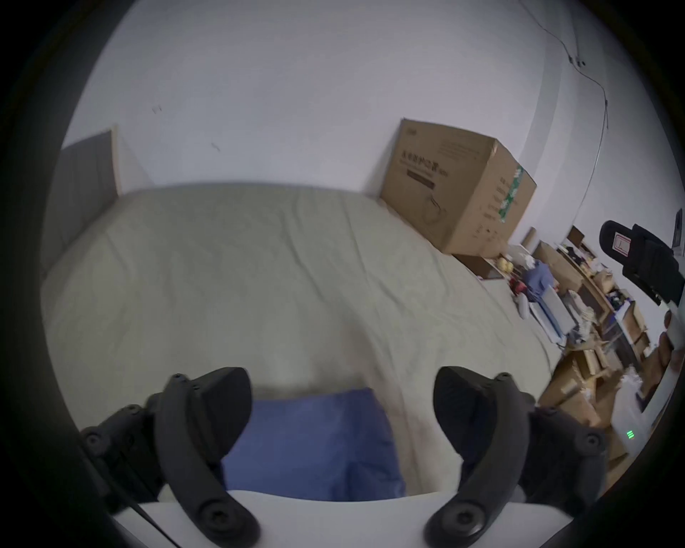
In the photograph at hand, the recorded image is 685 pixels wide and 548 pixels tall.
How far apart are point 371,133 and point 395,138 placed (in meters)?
0.153

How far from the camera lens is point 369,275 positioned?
1.578 feet

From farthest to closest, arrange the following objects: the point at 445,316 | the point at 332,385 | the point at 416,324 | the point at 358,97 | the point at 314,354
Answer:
the point at 358,97 > the point at 445,316 > the point at 416,324 > the point at 314,354 > the point at 332,385

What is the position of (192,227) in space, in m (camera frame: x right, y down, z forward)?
(-0.416, -0.129, 0.449)

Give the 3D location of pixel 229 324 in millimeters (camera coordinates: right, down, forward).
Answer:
(-183, 81, 288)

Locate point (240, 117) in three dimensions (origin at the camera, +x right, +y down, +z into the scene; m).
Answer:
(-0.456, -0.699, 0.648)

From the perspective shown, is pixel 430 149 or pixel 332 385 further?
pixel 430 149

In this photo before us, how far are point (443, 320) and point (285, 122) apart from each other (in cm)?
99.6

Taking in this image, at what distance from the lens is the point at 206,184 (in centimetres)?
70.9

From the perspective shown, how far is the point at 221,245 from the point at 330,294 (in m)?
0.291

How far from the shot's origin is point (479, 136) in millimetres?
506

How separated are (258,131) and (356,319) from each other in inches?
36.00

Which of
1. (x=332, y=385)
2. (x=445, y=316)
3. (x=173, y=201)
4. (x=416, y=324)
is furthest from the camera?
(x=173, y=201)

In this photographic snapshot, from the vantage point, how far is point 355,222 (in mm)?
708

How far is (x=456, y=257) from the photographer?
0.741 meters

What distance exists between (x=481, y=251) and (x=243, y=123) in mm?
1257

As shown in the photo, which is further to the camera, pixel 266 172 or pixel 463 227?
pixel 266 172

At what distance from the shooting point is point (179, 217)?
0.474 meters

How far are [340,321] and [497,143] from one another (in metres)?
0.759

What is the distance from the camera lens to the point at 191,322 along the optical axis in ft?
0.871

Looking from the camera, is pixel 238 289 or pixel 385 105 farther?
pixel 385 105

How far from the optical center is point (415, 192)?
868mm

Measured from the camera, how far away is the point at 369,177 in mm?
1064
